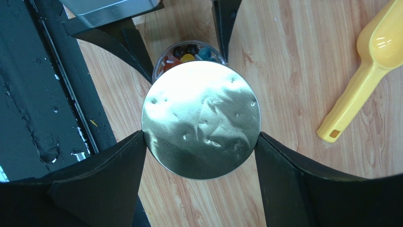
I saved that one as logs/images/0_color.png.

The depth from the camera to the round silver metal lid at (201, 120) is 5.2 in.
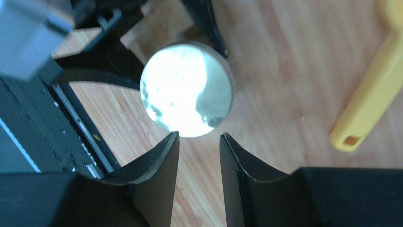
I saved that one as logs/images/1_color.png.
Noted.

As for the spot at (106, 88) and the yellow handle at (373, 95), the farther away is the spot at (106, 88).
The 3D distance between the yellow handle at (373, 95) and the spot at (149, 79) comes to 7.5 in.
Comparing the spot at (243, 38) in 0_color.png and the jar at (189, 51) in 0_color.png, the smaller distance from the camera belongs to the jar at (189, 51) in 0_color.png.
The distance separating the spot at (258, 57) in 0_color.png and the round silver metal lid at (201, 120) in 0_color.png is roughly 7.0 in.
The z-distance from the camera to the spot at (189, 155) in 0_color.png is 5.4 in.
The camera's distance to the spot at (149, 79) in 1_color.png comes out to 6.9 in.
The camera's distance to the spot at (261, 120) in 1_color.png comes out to 9.3 in.
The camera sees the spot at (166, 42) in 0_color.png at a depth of 10.2 in.
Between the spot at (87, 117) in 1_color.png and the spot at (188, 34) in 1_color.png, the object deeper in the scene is the spot at (87, 117) in 1_color.png.
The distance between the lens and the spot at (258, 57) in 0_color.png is 10.7 in.
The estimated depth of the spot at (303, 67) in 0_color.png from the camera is 10.9 in.
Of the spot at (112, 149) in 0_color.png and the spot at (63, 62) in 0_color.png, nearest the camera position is the spot at (112, 149) in 0_color.png.
